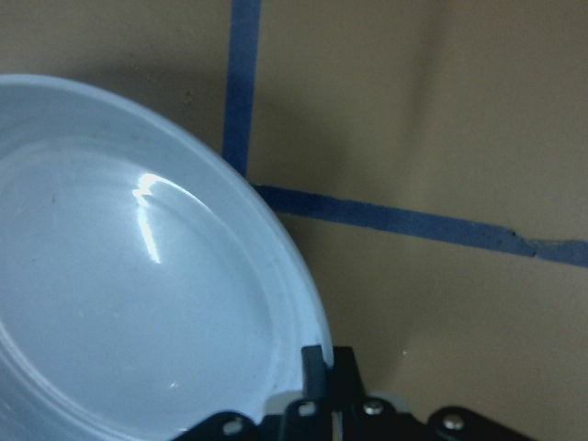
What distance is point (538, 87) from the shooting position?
0.14m

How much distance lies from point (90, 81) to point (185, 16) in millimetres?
45

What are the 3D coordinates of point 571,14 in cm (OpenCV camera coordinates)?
(8.3, -6.2, 12.8)

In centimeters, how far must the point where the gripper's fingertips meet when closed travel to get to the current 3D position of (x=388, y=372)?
3.6

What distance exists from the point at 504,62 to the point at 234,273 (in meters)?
0.12

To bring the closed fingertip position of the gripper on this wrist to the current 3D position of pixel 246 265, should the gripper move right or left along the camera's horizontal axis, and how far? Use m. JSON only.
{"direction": "left", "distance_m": 0.031}

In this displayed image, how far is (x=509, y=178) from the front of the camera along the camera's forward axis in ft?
0.49

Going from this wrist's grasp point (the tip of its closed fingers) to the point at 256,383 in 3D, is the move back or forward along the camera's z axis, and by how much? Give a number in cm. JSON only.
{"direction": "forward", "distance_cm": 2.5}

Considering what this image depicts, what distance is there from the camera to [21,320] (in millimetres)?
197

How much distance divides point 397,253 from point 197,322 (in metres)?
0.09

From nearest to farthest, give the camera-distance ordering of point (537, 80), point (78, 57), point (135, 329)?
1. point (537, 80)
2. point (78, 57)
3. point (135, 329)

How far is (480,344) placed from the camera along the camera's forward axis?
0.565 ft

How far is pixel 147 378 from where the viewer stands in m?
0.20

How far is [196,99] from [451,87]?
0.09 m

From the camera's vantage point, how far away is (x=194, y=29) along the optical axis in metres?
0.15

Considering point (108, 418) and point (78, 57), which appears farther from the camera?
point (108, 418)

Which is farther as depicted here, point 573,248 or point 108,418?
point 108,418

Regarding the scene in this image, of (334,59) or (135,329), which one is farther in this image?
(135,329)

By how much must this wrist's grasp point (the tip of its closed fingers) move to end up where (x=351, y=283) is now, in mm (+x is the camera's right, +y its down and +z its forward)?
(10, -33, 9)

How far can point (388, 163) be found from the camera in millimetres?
151

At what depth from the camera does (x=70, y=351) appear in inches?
7.91

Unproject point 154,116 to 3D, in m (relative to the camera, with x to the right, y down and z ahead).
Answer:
(-0.047, -0.034, 0.141)

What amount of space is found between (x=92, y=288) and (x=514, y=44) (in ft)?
0.61

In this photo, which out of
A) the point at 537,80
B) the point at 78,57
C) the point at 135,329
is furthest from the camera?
the point at 135,329

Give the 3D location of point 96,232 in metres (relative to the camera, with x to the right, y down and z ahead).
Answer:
(-0.083, 0.005, 0.176)

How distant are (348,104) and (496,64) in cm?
4.8

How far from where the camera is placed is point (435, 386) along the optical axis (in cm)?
18.2
